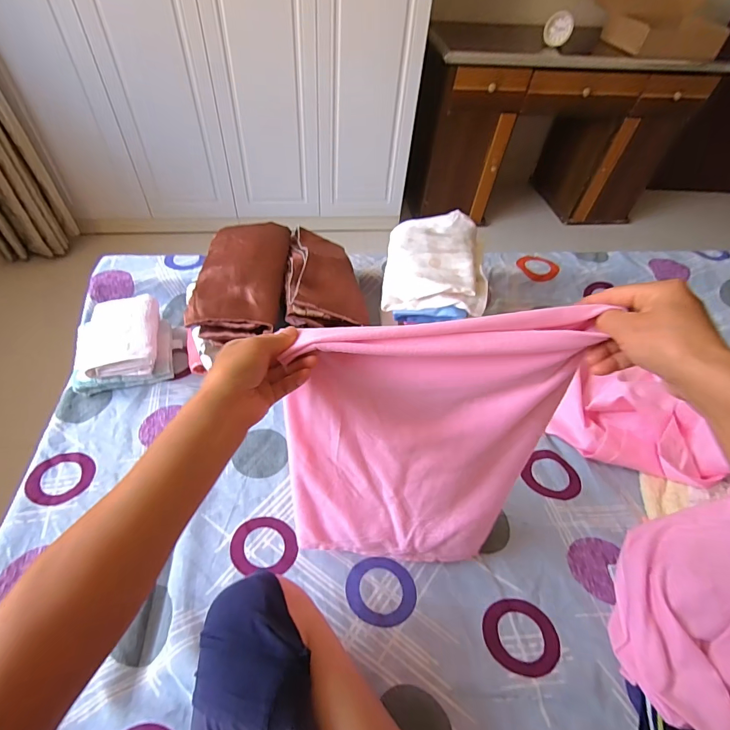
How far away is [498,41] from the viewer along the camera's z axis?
1495mm

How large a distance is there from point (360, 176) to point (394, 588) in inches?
58.94

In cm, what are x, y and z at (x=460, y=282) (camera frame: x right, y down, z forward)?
(14.8, -12.8, 64.3)

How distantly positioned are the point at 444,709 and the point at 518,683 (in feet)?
0.33

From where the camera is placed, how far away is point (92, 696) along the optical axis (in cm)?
41.3

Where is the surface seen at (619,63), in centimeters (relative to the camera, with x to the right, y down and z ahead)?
(80.9, -96.2, 137.7)

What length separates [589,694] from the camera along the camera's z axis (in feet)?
1.54

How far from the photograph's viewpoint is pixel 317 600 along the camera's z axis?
0.51 m

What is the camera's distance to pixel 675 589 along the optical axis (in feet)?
1.66

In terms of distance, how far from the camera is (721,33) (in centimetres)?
142.8

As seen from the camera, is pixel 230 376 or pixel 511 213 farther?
pixel 511 213

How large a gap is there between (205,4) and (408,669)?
5.546 feet

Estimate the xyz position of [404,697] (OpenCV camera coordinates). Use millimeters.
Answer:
(47, 408, 460)

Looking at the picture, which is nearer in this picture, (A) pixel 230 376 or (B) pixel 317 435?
(A) pixel 230 376

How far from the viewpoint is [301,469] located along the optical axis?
1.500 ft

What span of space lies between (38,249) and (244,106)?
953 mm

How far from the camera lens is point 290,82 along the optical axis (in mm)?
1359

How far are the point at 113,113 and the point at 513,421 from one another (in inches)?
65.33

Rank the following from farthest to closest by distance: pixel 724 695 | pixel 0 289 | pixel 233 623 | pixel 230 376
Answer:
pixel 0 289
pixel 724 695
pixel 233 623
pixel 230 376

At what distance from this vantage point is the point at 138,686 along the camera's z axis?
0.43 metres

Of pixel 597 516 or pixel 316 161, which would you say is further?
pixel 316 161

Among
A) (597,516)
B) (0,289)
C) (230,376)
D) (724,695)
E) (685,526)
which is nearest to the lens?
(230,376)

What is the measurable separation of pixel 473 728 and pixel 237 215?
1.72m
